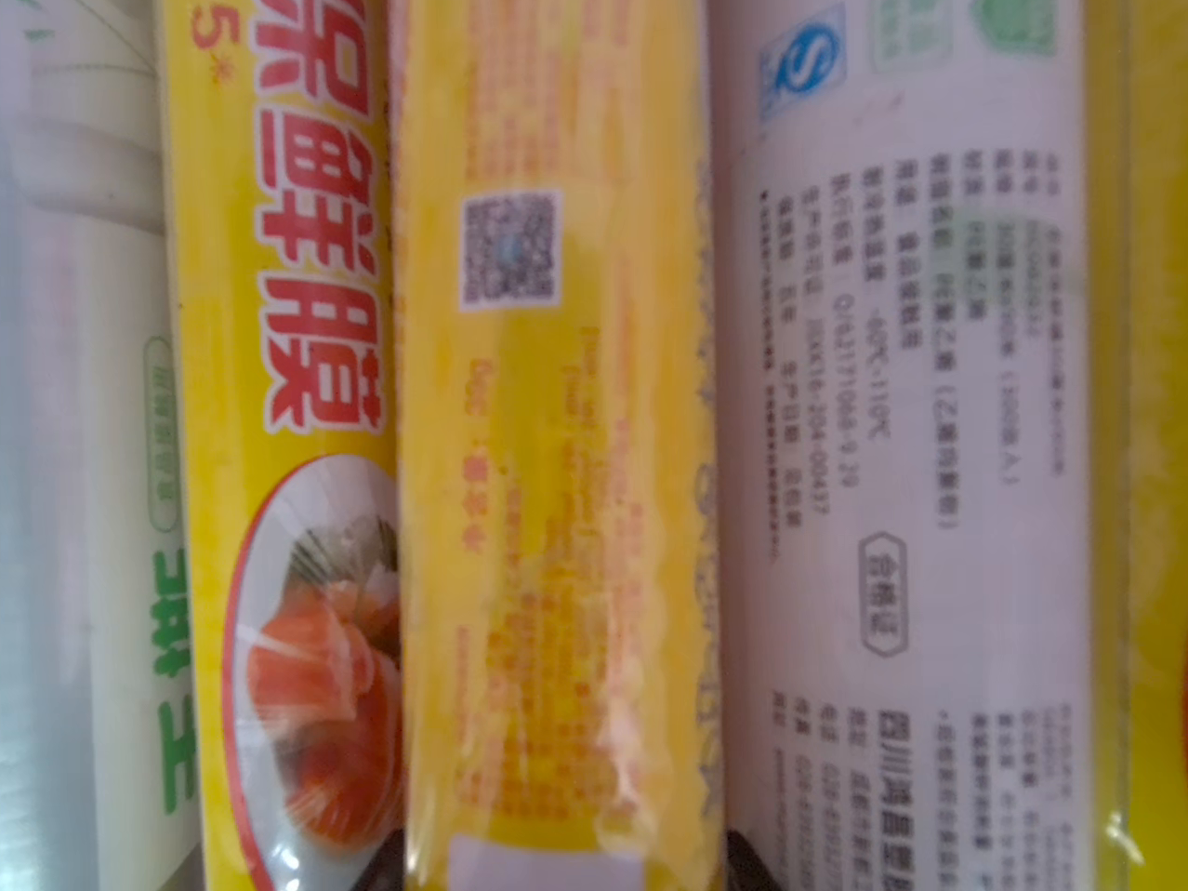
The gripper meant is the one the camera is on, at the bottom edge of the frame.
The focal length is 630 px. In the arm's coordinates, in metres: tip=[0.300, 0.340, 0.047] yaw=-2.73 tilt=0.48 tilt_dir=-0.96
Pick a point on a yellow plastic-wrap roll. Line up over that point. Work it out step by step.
Yellow plastic-wrap roll: at (550, 195)
Going straight down, the gripper lands at: (559, 877)
Offset right in the picture ≈ 0.001 m
Offset up in the picture ≈ 0.083 m
Picture right, in the arm's axes = (cos(yaw), sin(yaw)) = (cos(-2.73), sin(-2.73)) = (-0.916, -0.400)
Picture up, in the arm's axes = (-sin(yaw), cos(yaw)) = (0.400, -0.916)
Move = offset right * picture right + offset up * picture up = 0.001 * (-0.916, -0.400) + 0.083 * (0.400, -0.916) = (0.032, -0.076) m
Goal = tip + move = (0.300, 0.340) + (0.032, -0.076) = (0.332, 0.264) m
Distance to move = sqrt(0.032^2 + (-0.076)^2) = 0.082 m
Lined up before moving (within 0.02 m)? 0.082 >= 0.02, so no
